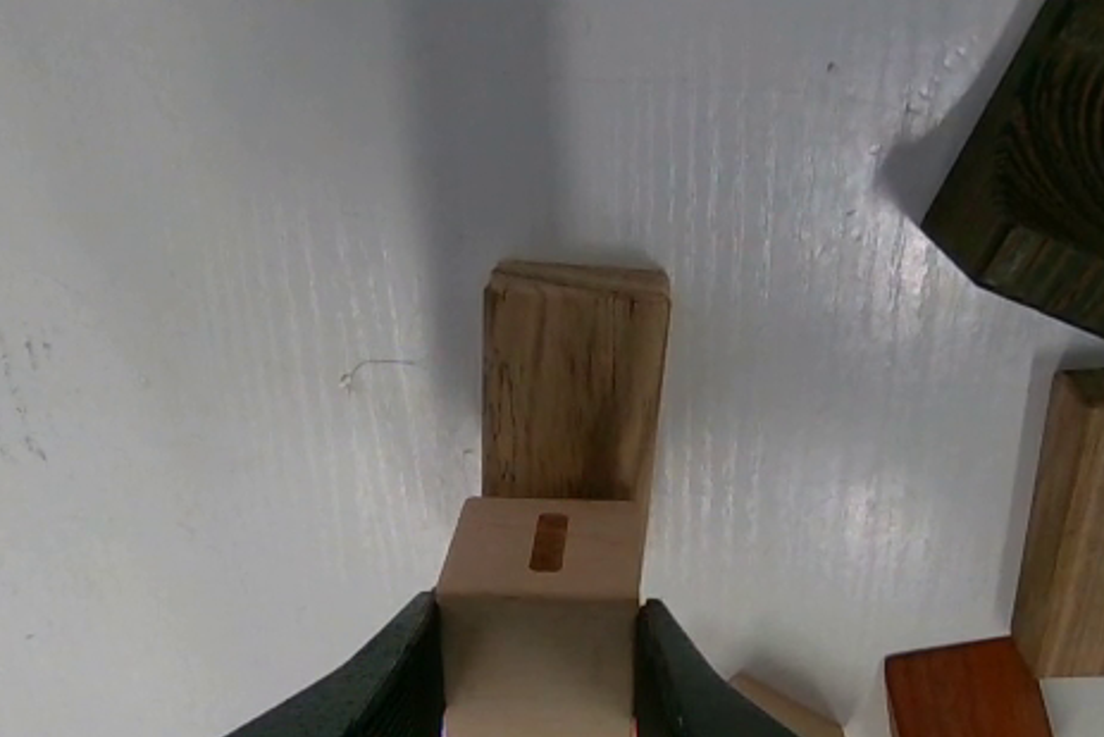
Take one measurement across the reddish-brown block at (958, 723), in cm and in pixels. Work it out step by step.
Physical size ≈ 3.0 cm
Edges: (893, 733), (1044, 710)
Size in the image = √((1044 − 893)² + (733 − 710)²) = 153 px
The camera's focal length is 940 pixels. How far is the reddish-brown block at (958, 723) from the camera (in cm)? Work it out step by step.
Depth = focal length × physical size / size in the image = 940 × 3.0 / 153 = 18.4 cm
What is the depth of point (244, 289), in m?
0.16
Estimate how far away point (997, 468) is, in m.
0.17
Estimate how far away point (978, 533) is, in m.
0.18
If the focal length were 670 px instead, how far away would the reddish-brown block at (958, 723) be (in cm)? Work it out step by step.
Depth = focal length × physical size / size in the image = 670 × 3.0 / 153 = 13.1 cm
